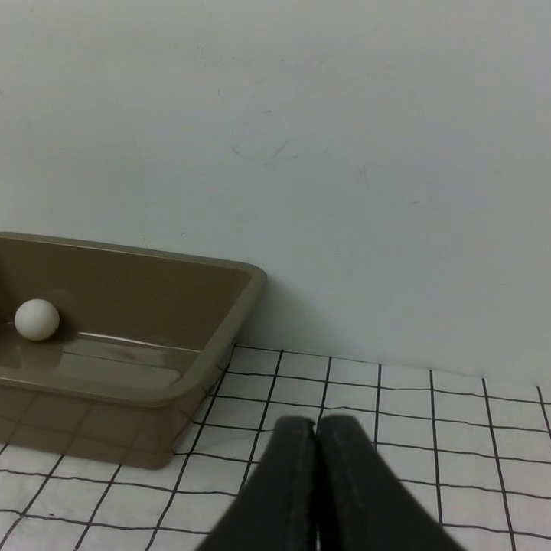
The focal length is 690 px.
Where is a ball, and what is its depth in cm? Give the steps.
Location: (36, 318)
Opposite edges: (37, 299), (37, 340)
Size in the image = 340 - 299 = 41 px
Actual size ≈ 4.1 cm
Distance from the camera = focal length × actual size / size in the image = 690 × 4.1 / 41 = 69.0 cm
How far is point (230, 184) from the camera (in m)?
0.631
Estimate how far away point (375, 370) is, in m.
0.669
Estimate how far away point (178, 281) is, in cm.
66.7
